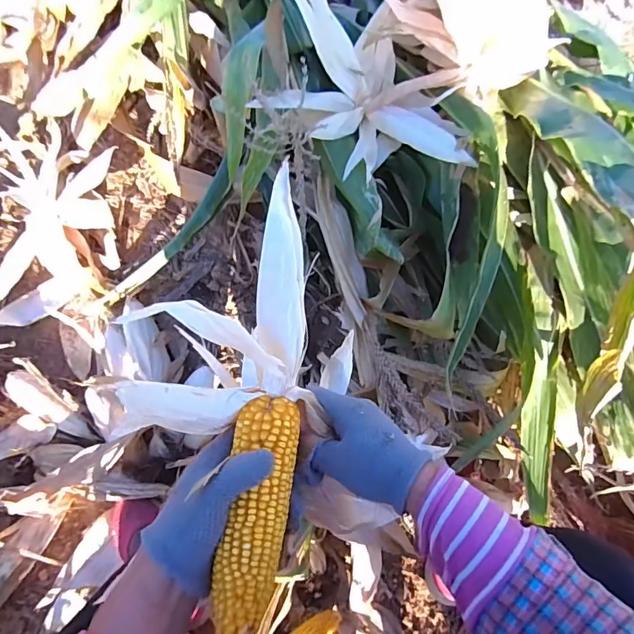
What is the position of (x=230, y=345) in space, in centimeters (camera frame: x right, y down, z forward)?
(-5.9, 2.0, 30.1)

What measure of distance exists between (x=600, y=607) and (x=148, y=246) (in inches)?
38.20

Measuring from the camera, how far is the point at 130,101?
3.816 ft

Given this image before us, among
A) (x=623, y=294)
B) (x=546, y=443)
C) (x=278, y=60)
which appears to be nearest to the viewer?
(x=623, y=294)

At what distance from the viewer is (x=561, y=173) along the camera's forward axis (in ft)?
2.404

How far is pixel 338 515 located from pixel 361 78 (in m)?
0.670

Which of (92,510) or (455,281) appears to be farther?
(92,510)

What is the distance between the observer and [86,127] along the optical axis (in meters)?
1.016

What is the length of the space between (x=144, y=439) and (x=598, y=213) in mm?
830

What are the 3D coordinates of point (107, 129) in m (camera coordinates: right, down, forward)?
(-0.492, -0.437, 1.076)

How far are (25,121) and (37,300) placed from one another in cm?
45.9

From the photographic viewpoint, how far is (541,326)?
2.099ft

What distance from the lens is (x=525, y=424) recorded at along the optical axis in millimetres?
657

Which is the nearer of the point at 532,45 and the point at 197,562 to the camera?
the point at 197,562

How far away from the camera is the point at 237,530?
301 mm

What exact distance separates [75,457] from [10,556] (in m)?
0.186

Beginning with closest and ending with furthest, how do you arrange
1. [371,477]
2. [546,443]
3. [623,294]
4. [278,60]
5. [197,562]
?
[197,562] < [371,477] < [623,294] < [546,443] < [278,60]

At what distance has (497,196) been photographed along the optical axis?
2.120 feet

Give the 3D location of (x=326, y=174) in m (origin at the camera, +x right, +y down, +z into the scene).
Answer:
(0.017, -0.234, 0.747)

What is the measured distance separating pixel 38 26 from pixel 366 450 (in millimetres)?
1492

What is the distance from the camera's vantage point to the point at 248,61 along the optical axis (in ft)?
2.274

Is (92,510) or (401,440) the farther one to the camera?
(92,510)

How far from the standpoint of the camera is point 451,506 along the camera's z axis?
0.320m
